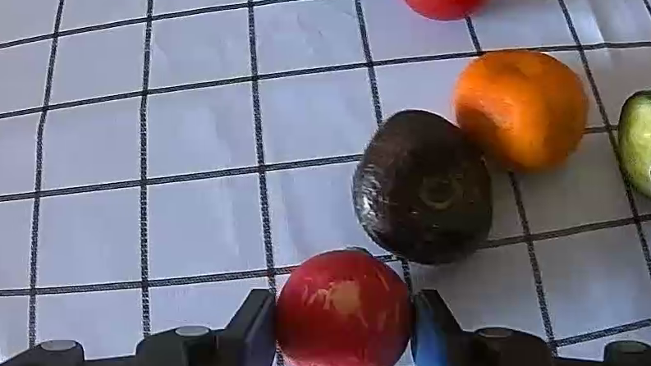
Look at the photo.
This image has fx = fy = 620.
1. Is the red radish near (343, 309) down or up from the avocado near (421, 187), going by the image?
down
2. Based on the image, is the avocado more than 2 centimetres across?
yes
